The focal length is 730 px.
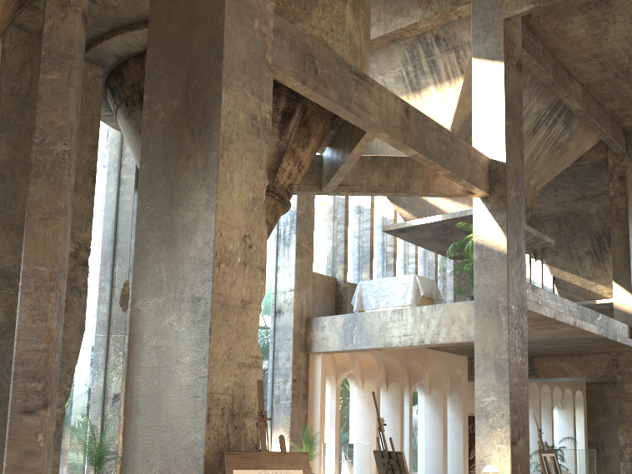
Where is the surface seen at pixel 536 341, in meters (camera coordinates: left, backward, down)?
(-4.88, -15.97, 2.30)

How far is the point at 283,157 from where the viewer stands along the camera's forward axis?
989 centimetres

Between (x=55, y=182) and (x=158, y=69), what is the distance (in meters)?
1.43

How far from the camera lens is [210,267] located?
604cm

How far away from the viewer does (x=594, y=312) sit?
1552 centimetres

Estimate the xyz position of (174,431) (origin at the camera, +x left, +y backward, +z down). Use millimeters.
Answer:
(1162, -5893, 1597)

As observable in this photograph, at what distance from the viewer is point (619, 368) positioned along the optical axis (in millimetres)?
17288

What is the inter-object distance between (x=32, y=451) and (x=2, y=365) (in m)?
2.50

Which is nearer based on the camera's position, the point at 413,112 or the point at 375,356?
the point at 413,112

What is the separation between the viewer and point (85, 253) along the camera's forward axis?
9254mm

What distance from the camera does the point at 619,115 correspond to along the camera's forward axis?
58.3ft

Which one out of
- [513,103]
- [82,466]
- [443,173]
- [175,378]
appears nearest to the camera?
[175,378]

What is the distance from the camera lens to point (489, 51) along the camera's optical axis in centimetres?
1302

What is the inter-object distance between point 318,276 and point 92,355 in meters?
30.6

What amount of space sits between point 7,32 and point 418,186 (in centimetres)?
650

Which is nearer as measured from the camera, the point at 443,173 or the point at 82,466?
the point at 443,173

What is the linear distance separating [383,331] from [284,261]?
270 centimetres

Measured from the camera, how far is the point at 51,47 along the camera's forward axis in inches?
277

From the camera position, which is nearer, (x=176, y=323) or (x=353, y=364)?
(x=176, y=323)

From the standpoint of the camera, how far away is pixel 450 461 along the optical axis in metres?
18.5

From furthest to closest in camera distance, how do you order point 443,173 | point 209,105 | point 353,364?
point 353,364 > point 443,173 > point 209,105

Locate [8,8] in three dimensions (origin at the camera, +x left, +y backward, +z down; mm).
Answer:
(3026, -7590, -2228)

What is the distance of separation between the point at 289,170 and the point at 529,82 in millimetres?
7792
